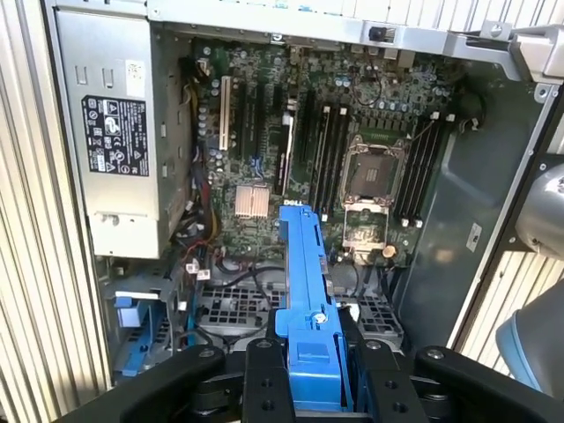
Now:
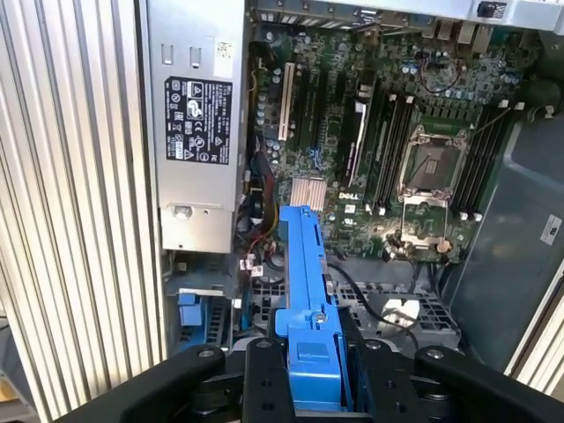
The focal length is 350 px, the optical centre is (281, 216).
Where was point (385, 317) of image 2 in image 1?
hidden
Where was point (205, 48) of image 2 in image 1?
[117, 70]
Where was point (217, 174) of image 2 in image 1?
[139, 185]
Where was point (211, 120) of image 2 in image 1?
[129, 135]
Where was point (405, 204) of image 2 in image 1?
[347, 210]
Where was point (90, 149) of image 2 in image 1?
[44, 156]
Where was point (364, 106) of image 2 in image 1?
[291, 118]
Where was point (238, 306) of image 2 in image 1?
[183, 308]
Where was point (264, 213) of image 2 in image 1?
[205, 220]
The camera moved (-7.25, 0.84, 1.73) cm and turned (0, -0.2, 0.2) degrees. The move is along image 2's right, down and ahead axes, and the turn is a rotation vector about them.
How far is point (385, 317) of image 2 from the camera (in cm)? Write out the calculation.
Same point in image 1: hidden, so can't triangulate
Depth by eye ≈ 45.5 cm
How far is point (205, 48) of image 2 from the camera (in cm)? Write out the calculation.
Same point in image 1: (117, 70)
Lens distortion: small
Corrected for the turn = (117, 70) rotated by (0, 0.2, -0.2) degrees = (118, 71)
Shift in x = 118 − 205 = -87 px
Pixels from centre = 118 − 281 = -163 px
Depth = (focal length × move right − pixels from centre × move ahead) / shift = (350 × (-7.25) − (-163) × 1.73) / (-87) = (-2537.5 − (-281.99)) / (-87) = -2255.51 / (-87) = 25.9 cm
